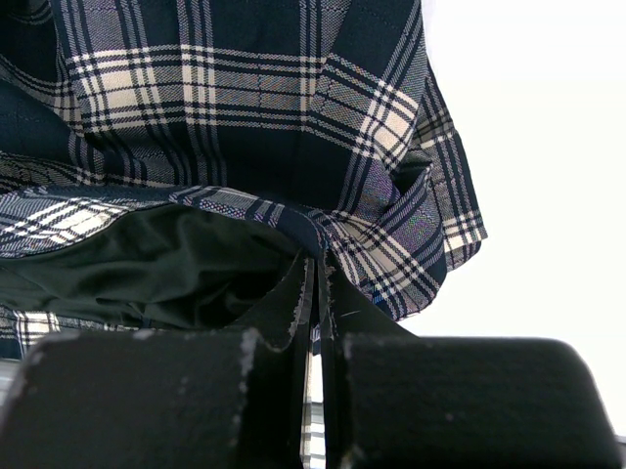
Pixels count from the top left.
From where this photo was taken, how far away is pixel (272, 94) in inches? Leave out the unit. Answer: 7.8
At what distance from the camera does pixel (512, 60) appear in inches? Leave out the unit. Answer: 9.0
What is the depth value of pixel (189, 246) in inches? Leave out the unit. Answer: 7.9
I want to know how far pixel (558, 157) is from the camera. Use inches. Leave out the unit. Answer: 9.5
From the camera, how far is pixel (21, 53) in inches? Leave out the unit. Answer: 8.5
